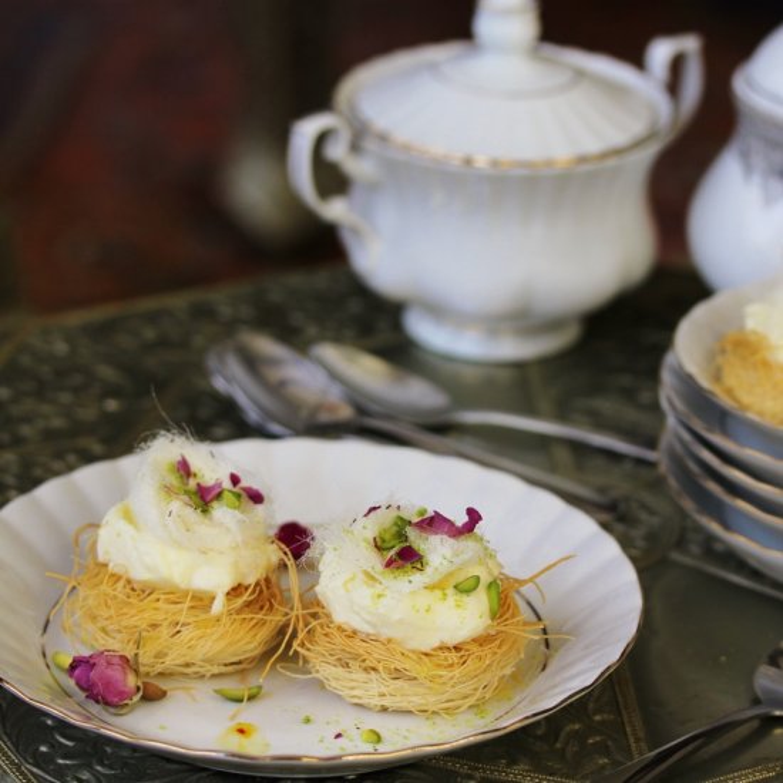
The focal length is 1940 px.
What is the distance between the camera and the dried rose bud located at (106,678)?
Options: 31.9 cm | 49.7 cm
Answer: 49.7 cm
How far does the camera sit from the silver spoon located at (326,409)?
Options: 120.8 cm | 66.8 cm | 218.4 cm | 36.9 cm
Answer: 66.8 cm
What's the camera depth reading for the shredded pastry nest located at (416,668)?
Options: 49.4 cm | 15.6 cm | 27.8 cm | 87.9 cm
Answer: 49.4 cm
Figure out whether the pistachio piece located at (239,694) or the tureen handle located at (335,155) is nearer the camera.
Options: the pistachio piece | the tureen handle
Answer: the pistachio piece
